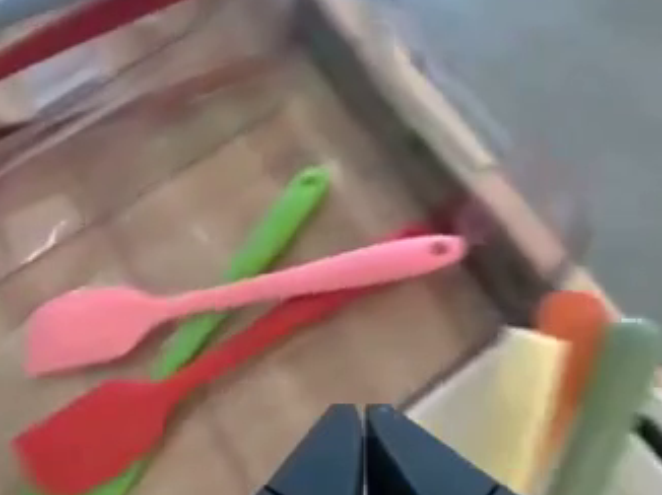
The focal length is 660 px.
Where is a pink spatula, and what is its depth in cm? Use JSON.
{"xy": [232, 303], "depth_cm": 29.8}
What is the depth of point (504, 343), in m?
0.201
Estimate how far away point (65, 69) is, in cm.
37.6
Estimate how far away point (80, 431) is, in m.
0.289
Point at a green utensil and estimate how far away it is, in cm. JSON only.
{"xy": [596, 390], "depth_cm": 19.5}
